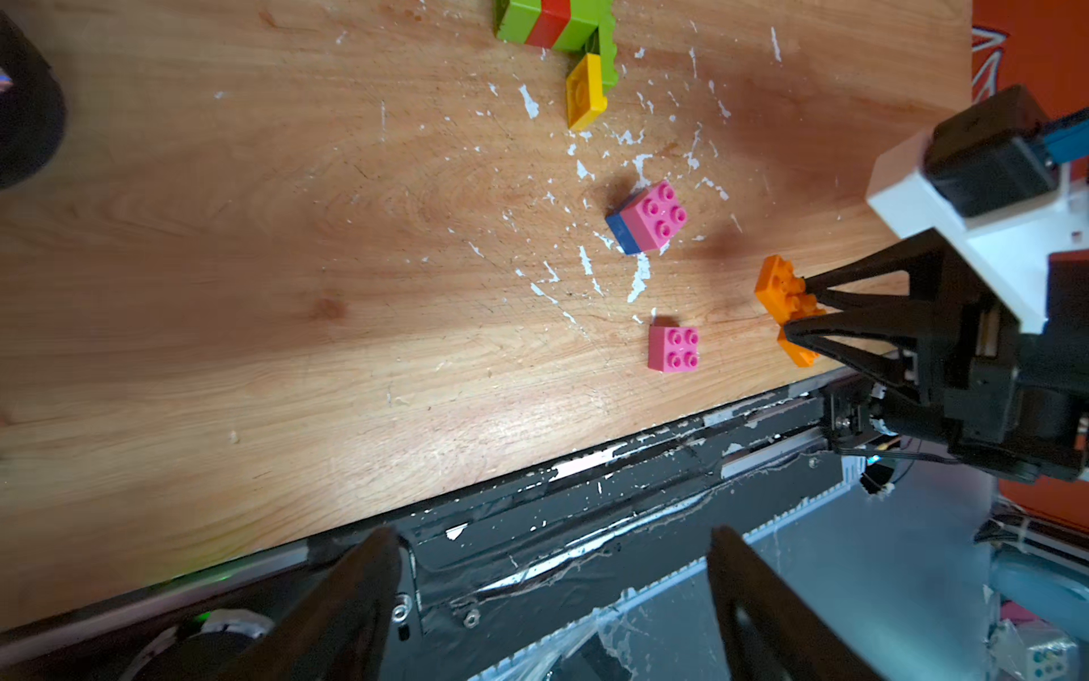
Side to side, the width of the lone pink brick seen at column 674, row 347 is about 3.7cm.
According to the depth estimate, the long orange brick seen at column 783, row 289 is 26.7cm from the camera.
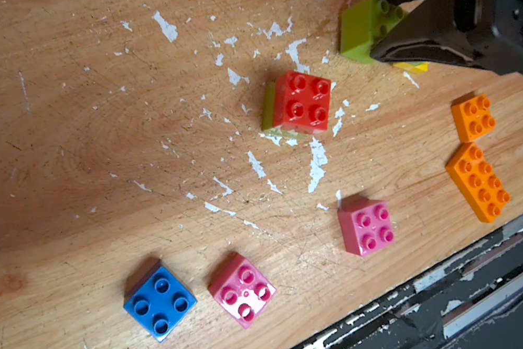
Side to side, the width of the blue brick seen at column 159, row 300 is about 3.3cm.
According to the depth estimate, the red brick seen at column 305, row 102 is 22.4cm from the camera.
